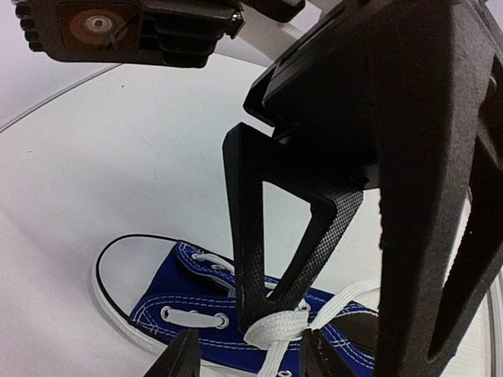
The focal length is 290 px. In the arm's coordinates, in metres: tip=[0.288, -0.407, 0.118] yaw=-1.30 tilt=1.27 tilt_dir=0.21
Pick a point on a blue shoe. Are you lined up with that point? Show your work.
Blue shoe: at (185, 289)
Going straight down, the gripper lands at: (254, 340)
Error right in the image ≈ -0.033 m
Error up in the image ≈ 0.051 m
Image right, in the arm's axes = (cos(yaw), sin(yaw)) = (cos(-1.30), sin(-1.30)) = (0.267, -0.964)
Image up, in the arm's axes = (-sin(yaw), cos(yaw)) = (0.964, 0.267)
Move = error right × image right + error up × image up = -0.033 × (0.267, -0.964) + 0.051 × (0.964, 0.267) = (0.040, 0.045) m
Goal = tip + move = (0.288, -0.407) + (0.040, 0.045) = (0.328, -0.362) m
Distance to move = √(0.040² + 0.045²) = 0.060 m
Lined up (within 0.02 m)? 0.060 ≥ 0.02, so no
